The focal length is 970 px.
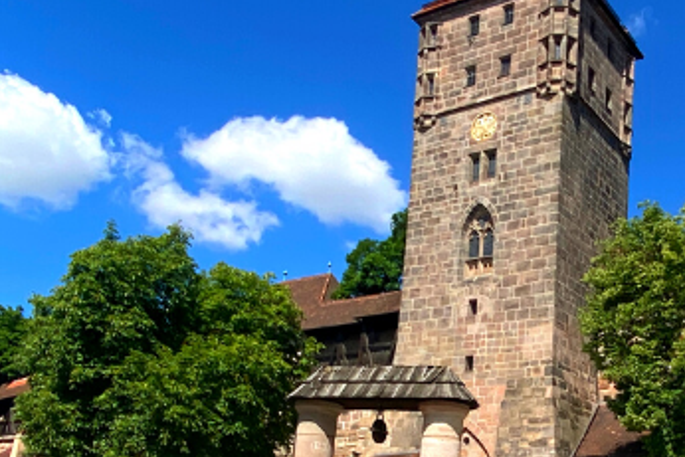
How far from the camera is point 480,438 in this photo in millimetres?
32382

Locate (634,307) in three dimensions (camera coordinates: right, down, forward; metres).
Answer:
(7.95, 2.12, 25.53)

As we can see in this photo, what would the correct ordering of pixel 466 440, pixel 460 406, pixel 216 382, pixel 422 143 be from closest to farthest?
pixel 460 406 < pixel 216 382 < pixel 466 440 < pixel 422 143

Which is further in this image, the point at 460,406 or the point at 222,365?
the point at 222,365

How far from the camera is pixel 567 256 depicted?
3376cm

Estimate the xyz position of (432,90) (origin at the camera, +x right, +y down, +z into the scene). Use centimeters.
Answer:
(368, -551, 3946)

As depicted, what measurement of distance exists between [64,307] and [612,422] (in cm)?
1774

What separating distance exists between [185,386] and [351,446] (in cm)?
1301

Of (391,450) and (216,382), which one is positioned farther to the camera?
(391,450)

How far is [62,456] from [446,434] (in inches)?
713

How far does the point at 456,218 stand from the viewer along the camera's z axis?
120 feet

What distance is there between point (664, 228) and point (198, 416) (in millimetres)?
13212

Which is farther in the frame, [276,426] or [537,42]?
[537,42]

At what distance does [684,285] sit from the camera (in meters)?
23.9

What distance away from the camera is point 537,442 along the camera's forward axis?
101ft

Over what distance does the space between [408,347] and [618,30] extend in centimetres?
1595

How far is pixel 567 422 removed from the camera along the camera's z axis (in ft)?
103

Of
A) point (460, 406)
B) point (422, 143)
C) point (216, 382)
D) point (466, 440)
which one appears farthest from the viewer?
point (422, 143)

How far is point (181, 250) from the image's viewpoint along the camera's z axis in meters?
29.3

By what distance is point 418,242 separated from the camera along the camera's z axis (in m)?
37.3

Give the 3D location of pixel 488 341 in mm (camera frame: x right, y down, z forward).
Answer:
(5121, 3975, 33745)

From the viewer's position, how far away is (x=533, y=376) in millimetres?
31964

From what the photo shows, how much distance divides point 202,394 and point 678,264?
41.6 ft
